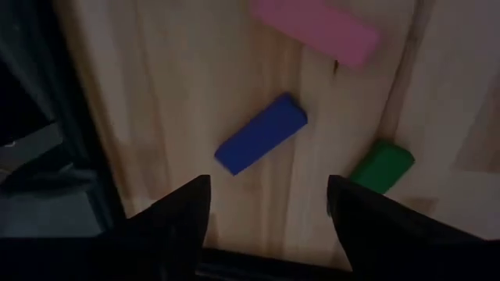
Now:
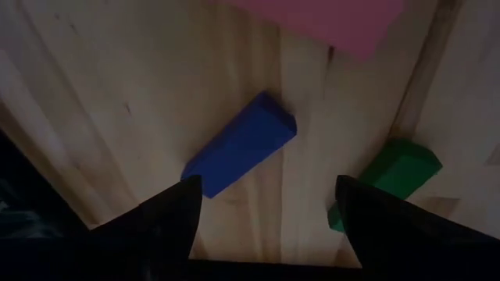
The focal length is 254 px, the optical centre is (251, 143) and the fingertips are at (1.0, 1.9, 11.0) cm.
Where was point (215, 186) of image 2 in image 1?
[238, 165]
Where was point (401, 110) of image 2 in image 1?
[384, 115]
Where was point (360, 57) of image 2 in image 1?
[354, 69]
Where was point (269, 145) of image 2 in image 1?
[284, 131]
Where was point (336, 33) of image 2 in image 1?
[339, 51]
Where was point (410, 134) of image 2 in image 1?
[392, 136]
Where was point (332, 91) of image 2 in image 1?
[335, 97]
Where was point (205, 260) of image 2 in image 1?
[215, 249]
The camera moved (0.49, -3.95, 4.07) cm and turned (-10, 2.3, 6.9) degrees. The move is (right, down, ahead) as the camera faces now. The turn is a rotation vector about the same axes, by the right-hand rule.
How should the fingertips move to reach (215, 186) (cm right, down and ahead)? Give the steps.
In image 1: (238, 165)
Lens distortion: small
Without the rotation = (238, 165) rotated by (10, -2.3, -6.9) degrees = (228, 123)
Shift in y = 123 - 186 = -63 px
Pixels from centre = 123 - 143 = -20 px
Depth = (focal length * move down - pixels from centre * move ahead) / shift = (254 * (-3.95) - (-20) * 4.07) / (-63) = (-1003.3 - (-81.4)) / (-63) = -921.9 / (-63) = 14.6 cm
Right of the camera = (x - centre x) * depth / focal length = (215 - 251) * 14.6 / 254 = -2.1 cm
Down from the camera = (y - centre y) * depth / focal length = (186 - 143) * 14.6 / 254 = 2.5 cm
From the fingertips = (right, down, depth) - fingertips = (-2.1, 2.5, 14.6) - (1.0, 1.9, 11.0) = (-3.1, 0.6, 3.6) cm
Would closing now pinch that exact spot? no
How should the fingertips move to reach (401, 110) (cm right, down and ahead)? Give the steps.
In image 1: (384, 115)
Lens distortion: small
Without the rotation = (384, 115) rotated by (10, -2.3, -6.9) degrees = (369, 54)
Shift in y = 54 - 110 = -56 px
Pixels from centre = 54 - 143 = -89 px
Depth = (focal length * move down - pixels from centre * move ahead) / shift = (254 * (-3.95) - (-89) * 4.07) / (-56) = (-1003.3 - (-362.23)) / (-56) = -641.07 / (-56) = 11.4 cm
Right of the camera = (x - centre x) * depth / focal length = (401 - 251) * 11.4 / 254 = 6.7 cm
Down from the camera = (y - centre y) * depth / focal length = (110 - 143) * 11.4 / 254 = -1.5 cm
From the fingertips = (right, down, depth) - fingertips = (6.7, -1.5, 11.4) - (1.0, 1.9, 11.0) = (5.7, -3.4, 0.4) cm
Would closing now pinch that exact spot? no
